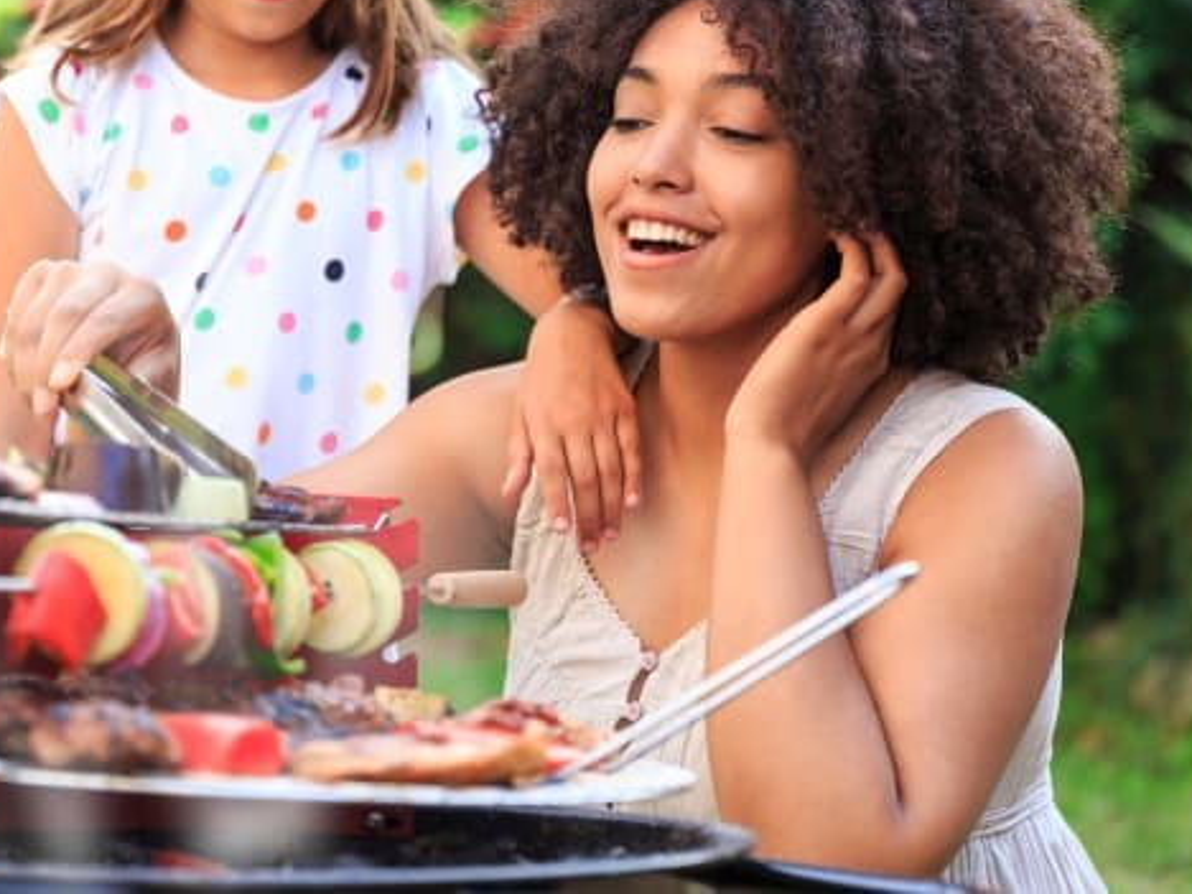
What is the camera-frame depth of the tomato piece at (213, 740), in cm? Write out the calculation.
Edges: (169, 741), (286, 748)
True span parallel to the image plane ≈ 6.9 cm
Apparent span = √((286 − 169)² + (748 − 741)²) = 117 px
Focal length ≈ 2550 px
Distance = focal length × true span ÷ apparent span = 2550 × 6.9 ÷ 117 = 150.4 cm
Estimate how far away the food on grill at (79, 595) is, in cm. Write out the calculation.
Edges: (77, 522), (77, 668)
True span parallel to the image plane ≈ 8.9 cm
Apparent span = 668 − 522 = 146 px
Distance = focal length × true span ÷ apparent span = 2550 × 8.9 ÷ 146 = 155.4 cm
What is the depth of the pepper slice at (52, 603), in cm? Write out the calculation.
Edges: (60, 549), (60, 667)
True span parallel to the image plane ≈ 7.1 cm
Apparent span = 667 − 549 = 118 px
Distance = focal length × true span ÷ apparent span = 2550 × 7.1 ÷ 118 = 153.4 cm
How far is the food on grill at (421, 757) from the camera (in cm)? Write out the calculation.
Edges: (288, 757), (552, 757)
True span parallel to the image plane ≈ 15.8 cm
Apparent span = 552 − 288 = 264 px
Distance = focal length × true span ÷ apparent span = 2550 × 15.8 ÷ 264 = 152.6 cm
